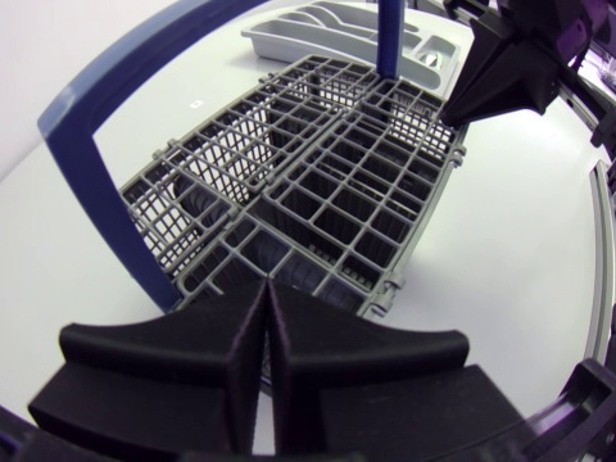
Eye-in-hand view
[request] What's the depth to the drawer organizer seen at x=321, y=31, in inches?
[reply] Approximately 16.9 in
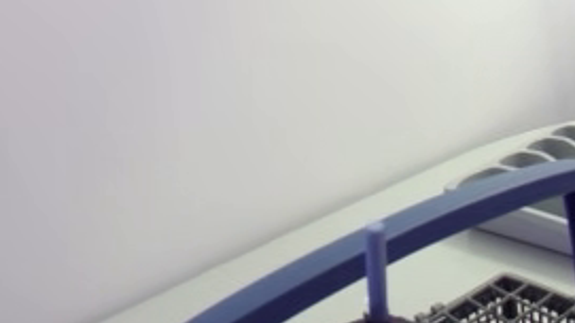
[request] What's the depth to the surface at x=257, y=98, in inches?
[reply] Approximately 28.3 in
